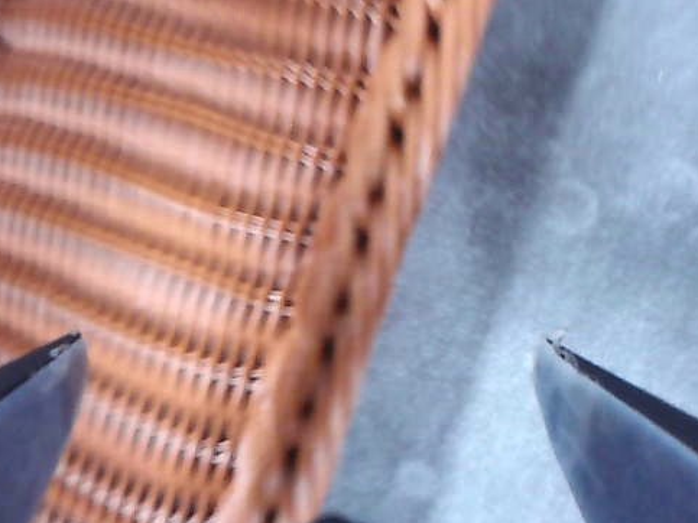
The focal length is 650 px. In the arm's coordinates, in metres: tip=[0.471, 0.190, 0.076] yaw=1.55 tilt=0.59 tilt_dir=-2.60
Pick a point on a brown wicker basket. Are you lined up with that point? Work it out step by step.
Brown wicker basket: pixel (155, 106)
Spot straight below the gripper: (324, 351)
Error right in the picture: about -0.071 m
Error up in the picture: about 0.071 m
Picture right, in the arm's axes = (cos(yaw), sin(yaw)) = (cos(1.55), sin(1.55)) = (0.021, 1.000)
Picture up, in the arm's axes = (-sin(yaw), cos(yaw)) = (-1.000, 0.021)
Move = error right * picture right + error up * picture up = -0.071 * (0.021, 1.000) + 0.071 * (-1.000, 0.021) = (-0.072, -0.070) m
Target = tip + move = (0.471, 0.190) + (-0.072, -0.070) = (0.399, 0.120) m
Distance to move = sqrt((-0.072)^2 + (-0.070)^2) = 0.100 m
Lined up (within 0.02 m)? 0.100 >= 0.02, so no
